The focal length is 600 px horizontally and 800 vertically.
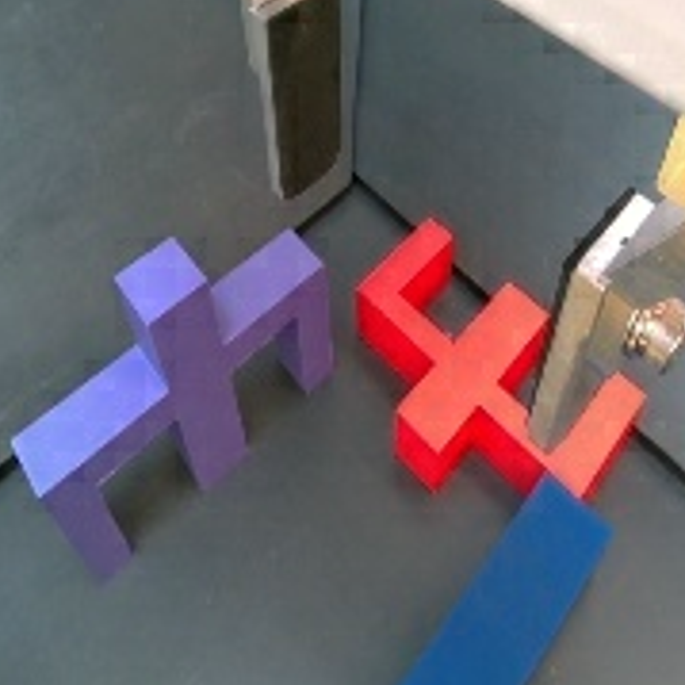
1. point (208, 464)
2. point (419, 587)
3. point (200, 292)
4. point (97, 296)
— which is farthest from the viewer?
point (97, 296)

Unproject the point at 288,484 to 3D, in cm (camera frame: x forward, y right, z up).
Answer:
(32.8, -2.9, -5.8)

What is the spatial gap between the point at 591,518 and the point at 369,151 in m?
0.251

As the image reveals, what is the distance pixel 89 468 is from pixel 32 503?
90 mm

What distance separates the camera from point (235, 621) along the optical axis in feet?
0.954

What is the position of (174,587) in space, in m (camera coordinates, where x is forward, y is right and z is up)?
(0.301, -0.085, -0.093)

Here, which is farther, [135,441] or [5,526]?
[5,526]

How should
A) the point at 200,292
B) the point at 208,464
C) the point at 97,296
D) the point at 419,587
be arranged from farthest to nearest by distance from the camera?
1. the point at 97,296
2. the point at 208,464
3. the point at 419,587
4. the point at 200,292

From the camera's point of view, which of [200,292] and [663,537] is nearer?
[200,292]

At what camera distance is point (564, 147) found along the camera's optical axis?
0.314 metres

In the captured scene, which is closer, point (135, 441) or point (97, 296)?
point (135, 441)

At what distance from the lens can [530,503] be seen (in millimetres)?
275

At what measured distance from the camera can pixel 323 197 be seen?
1.413 feet

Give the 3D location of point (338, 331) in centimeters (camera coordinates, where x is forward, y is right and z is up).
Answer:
(38.2, -0.2, 0.5)

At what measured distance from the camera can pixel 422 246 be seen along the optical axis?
1.222 ft

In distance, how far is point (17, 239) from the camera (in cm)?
33.8

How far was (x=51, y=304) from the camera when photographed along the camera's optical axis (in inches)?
13.65

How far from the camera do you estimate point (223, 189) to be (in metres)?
0.398

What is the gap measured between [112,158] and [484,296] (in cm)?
23.5

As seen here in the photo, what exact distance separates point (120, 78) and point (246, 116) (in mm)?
78

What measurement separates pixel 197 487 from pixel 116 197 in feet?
0.455

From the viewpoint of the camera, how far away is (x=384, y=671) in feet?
0.901

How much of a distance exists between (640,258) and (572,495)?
19.2 centimetres
